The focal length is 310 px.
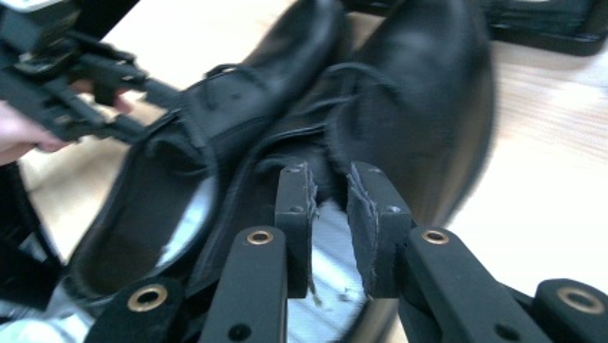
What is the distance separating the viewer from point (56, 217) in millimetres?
324

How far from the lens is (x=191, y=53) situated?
36.9 centimetres

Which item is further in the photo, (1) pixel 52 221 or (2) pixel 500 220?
(1) pixel 52 221

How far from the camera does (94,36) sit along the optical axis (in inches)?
19.54

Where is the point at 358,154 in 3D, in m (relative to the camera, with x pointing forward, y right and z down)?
(0.130, 0.023, -0.007)

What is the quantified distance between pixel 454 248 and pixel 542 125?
0.586 ft

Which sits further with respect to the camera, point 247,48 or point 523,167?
point 247,48

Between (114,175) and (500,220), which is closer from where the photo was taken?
(500,220)

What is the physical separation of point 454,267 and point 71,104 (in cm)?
26.3

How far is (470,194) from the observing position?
0.625 feet

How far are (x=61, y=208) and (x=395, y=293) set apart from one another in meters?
0.375

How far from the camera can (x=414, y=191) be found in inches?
5.91

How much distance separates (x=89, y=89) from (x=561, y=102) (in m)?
0.357

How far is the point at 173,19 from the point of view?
1.389 ft

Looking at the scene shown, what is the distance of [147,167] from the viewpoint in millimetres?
208

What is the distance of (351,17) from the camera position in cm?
29.8

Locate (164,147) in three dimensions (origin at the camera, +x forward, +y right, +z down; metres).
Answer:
(0.206, -0.092, -0.016)

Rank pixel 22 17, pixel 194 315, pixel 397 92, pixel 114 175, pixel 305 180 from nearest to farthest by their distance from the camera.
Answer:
1. pixel 194 315
2. pixel 305 180
3. pixel 397 92
4. pixel 22 17
5. pixel 114 175

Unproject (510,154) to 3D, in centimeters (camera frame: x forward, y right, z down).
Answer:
(19.3, 12.8, -1.1)

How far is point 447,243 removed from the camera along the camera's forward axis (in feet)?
0.224

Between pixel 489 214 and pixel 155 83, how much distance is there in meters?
0.275

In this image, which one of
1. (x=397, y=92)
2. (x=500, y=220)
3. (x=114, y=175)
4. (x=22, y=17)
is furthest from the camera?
(x=114, y=175)
